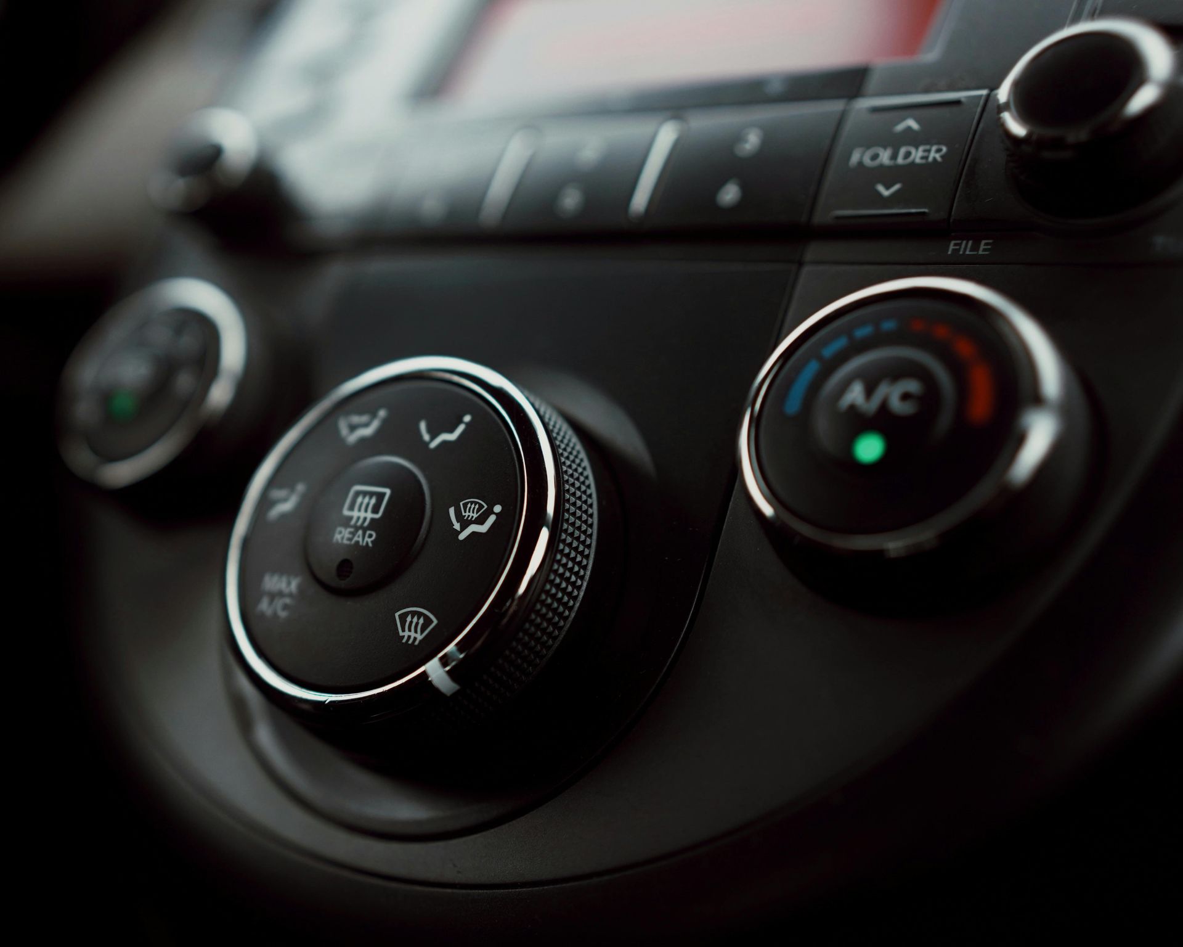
The depth of the chrome trim ring @ (506, 584) is 21.1 cm.
The distance between the lens and the mode selector dial @ (411, 546) is 22.1 cm.
Measured point to point, the chrome trim ring @ (506, 584) and the radio preset button @ (744, 168) are 8.8 cm apart.
